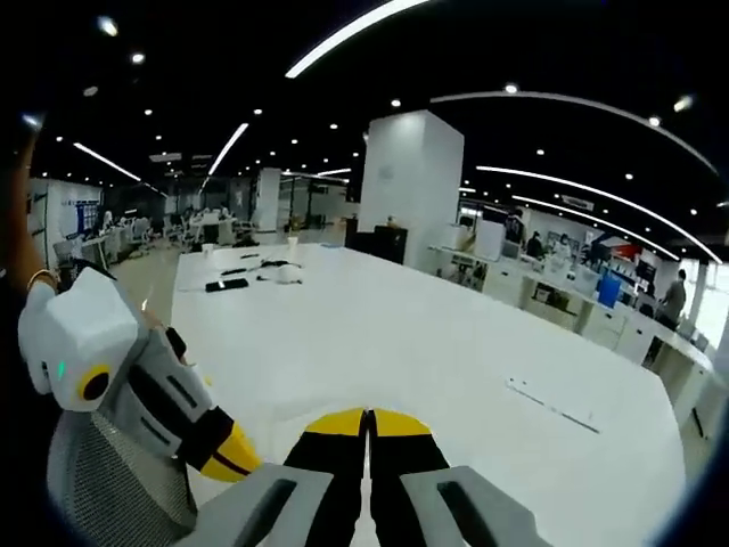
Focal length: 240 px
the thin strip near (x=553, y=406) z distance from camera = 35 cm
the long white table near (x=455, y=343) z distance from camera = 60 cm
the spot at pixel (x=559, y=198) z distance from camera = 424 cm
